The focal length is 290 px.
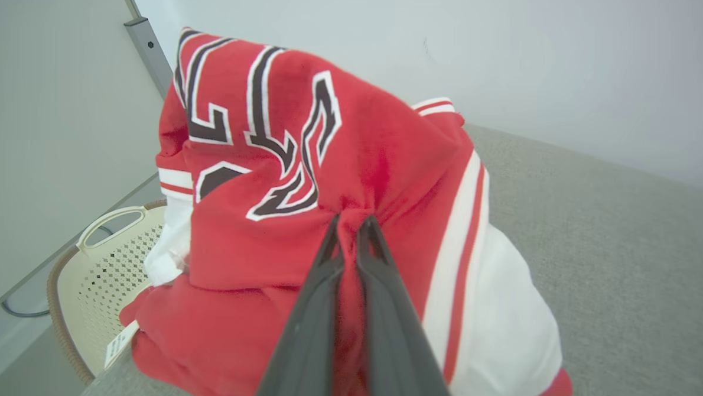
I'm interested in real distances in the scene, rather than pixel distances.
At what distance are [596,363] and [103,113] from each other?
2.611ft

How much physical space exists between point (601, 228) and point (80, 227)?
0.85 meters

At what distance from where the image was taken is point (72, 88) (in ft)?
1.64

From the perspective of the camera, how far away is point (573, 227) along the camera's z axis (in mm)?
222

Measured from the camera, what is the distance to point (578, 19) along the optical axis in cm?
32.4

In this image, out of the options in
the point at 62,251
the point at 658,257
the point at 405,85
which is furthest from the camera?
the point at 62,251

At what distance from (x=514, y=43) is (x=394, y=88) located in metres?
0.17

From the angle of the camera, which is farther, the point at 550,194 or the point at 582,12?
the point at 582,12

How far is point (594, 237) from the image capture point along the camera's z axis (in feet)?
0.71

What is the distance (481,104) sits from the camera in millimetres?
427

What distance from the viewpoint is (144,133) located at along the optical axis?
2.101ft

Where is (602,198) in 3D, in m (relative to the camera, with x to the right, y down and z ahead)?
(0.228, 0.001, 0.254)

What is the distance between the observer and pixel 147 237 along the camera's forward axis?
54.2cm

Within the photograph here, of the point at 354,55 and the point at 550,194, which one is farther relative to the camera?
the point at 354,55

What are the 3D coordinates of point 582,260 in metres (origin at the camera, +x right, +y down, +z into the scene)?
(0.164, 0.044, 0.197)

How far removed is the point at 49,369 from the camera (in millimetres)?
473

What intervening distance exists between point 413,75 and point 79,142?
2.076 ft

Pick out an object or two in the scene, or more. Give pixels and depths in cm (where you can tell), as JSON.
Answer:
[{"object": "garment", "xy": [384, 160]}, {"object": "cream perforated basket", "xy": [97, 249], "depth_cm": 50.1}]
